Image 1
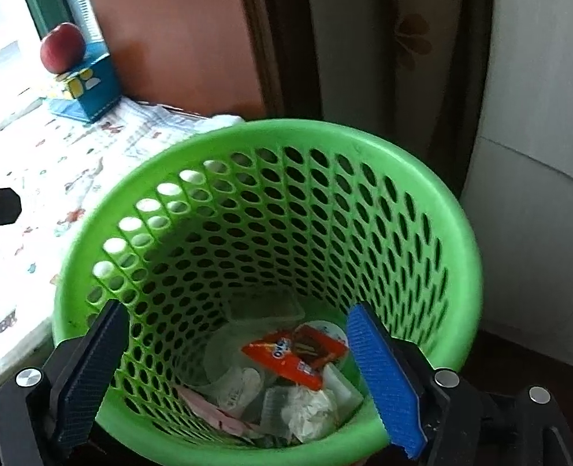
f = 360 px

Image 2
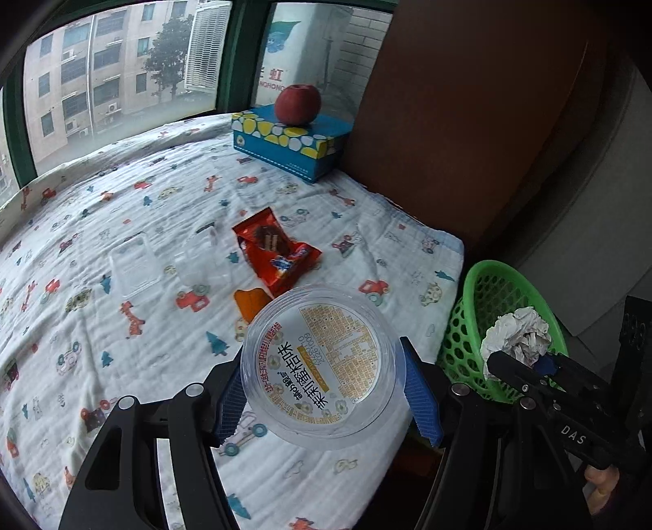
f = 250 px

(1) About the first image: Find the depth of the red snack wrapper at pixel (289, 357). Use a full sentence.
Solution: Relative to the camera, the red snack wrapper at pixel (289, 357) sits at a depth of 32.5 centimetres.
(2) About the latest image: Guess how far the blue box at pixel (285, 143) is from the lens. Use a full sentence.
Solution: The blue box at pixel (285, 143) has a depth from the camera of 39.8 centimetres.
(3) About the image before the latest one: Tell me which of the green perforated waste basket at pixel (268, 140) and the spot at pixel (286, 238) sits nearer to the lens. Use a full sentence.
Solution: Of the green perforated waste basket at pixel (268, 140) and the spot at pixel (286, 238), the one in front from the camera's view is the green perforated waste basket at pixel (268, 140).
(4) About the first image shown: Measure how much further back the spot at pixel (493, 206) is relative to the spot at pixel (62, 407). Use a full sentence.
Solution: Along the optical axis, the spot at pixel (493, 206) lies beyond the spot at pixel (62, 407) by 46.3 centimetres.
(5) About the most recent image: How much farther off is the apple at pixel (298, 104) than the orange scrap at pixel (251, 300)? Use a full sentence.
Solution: Relative to the camera, the apple at pixel (298, 104) is deeper than the orange scrap at pixel (251, 300) by 11.4 centimetres.
